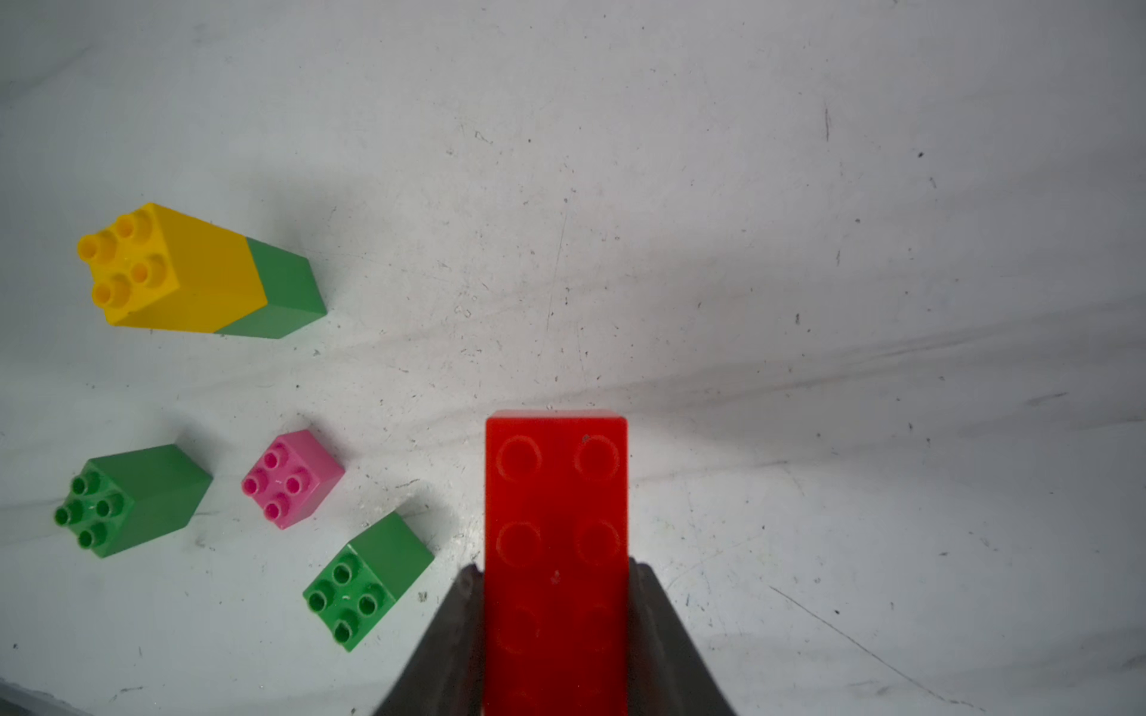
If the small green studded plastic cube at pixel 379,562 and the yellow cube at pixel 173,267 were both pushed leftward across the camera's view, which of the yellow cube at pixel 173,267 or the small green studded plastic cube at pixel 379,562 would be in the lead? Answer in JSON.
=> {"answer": "the yellow cube"}
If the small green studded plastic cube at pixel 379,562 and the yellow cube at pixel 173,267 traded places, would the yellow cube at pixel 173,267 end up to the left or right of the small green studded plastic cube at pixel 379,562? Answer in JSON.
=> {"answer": "right"}
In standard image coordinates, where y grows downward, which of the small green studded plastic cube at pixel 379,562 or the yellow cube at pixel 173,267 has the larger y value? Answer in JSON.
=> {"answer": "the small green studded plastic cube"}
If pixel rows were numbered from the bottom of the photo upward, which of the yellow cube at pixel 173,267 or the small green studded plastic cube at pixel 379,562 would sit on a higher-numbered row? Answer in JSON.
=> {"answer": "the yellow cube"}
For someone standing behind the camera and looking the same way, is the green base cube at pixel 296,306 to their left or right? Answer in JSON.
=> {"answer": "left"}
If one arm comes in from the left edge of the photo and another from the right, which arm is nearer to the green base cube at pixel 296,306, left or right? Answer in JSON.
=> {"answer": "left"}
